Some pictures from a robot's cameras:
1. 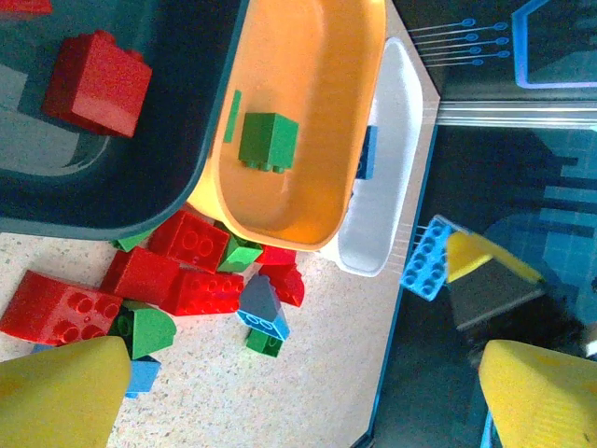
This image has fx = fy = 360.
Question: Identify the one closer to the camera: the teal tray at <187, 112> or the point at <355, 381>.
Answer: The teal tray at <187, 112>.

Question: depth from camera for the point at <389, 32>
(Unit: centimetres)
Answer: Approx. 49.5 cm.

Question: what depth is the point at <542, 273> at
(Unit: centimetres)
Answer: Approx. 66.2 cm.

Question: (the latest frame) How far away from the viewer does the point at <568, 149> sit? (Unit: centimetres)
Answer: Approx. 66.5 cm.

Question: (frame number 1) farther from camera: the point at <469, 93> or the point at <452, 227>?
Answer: The point at <469, 93>.

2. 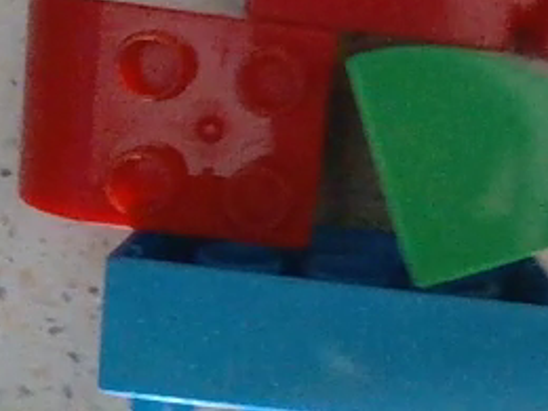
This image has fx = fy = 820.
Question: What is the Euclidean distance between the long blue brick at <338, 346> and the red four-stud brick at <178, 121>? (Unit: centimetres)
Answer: Approx. 3.8 cm.

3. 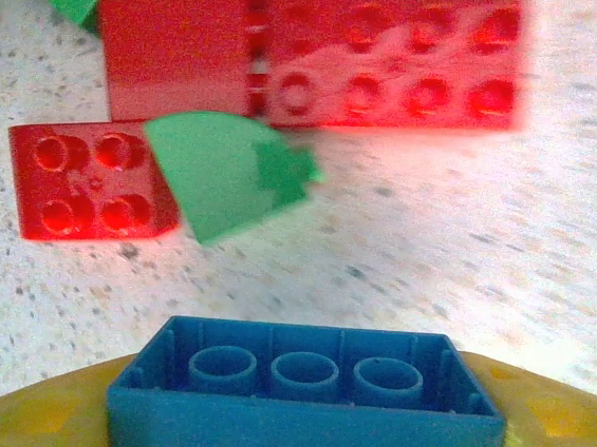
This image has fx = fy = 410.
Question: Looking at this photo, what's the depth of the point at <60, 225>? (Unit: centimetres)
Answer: Approx. 10.9 cm.

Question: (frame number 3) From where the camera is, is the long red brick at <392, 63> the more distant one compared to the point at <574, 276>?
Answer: No.

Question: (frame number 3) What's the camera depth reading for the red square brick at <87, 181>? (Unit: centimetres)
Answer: Approx. 10.7 cm.

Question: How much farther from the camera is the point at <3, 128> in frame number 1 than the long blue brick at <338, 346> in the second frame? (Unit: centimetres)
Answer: 5.8 cm.

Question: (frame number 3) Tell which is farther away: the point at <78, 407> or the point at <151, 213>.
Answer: The point at <151, 213>.

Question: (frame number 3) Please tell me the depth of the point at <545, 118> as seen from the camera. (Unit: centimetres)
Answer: Approx. 11.9 cm.

